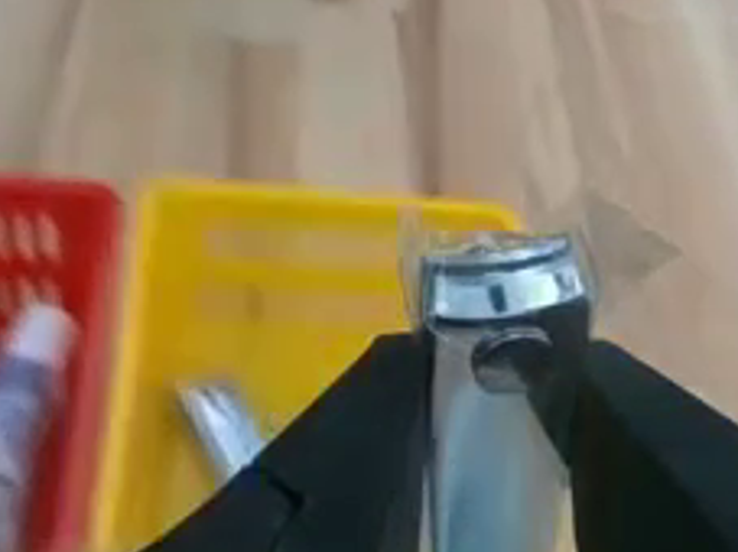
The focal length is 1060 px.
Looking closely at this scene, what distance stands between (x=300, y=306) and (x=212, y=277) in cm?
3.0

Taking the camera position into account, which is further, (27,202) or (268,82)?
(268,82)

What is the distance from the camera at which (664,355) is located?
0.368 meters

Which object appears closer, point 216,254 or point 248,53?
point 216,254

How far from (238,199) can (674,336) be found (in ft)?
0.546

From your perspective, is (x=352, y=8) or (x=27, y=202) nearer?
(x=27, y=202)

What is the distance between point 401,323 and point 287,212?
57mm

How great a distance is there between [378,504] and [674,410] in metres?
0.029

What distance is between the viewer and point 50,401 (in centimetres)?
29.8

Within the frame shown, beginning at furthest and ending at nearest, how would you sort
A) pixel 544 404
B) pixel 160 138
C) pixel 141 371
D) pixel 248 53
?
pixel 248 53 > pixel 160 138 > pixel 141 371 > pixel 544 404

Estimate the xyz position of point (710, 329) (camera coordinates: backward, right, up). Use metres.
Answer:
(-0.378, 0.124, -0.019)

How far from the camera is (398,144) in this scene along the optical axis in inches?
16.19

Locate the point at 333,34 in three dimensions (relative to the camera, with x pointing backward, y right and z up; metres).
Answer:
(-0.445, -0.015, 0.104)

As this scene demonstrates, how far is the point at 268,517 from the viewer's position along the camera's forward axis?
0.068 m

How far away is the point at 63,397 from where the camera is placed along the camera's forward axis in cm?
30.6

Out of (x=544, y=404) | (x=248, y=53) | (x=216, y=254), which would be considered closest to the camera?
(x=544, y=404)

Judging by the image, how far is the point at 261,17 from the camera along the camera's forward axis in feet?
1.463

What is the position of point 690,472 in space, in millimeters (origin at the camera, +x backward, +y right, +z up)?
(-75, 23, -14)

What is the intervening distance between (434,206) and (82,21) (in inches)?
7.60

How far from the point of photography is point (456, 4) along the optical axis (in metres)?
0.472

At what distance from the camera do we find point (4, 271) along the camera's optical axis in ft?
1.038

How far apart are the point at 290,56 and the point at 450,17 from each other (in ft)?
0.263

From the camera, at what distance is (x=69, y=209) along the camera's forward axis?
303mm
